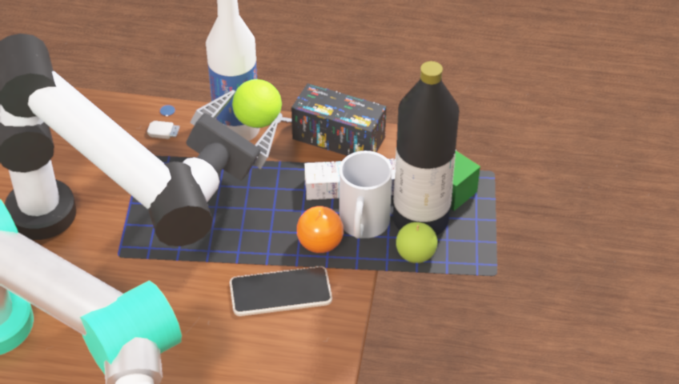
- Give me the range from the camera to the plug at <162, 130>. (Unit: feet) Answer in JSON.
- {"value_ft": 7}
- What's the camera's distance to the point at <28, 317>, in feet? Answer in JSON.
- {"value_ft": 6}
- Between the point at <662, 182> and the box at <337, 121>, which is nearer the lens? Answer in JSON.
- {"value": "box at <337, 121>"}
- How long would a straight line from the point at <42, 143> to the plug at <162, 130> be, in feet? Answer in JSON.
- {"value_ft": 1}
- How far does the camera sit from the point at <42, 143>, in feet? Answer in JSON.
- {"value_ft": 6}
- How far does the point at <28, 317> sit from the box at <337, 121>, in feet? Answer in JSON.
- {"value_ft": 2}
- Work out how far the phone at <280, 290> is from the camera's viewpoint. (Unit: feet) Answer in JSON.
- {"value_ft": 6}
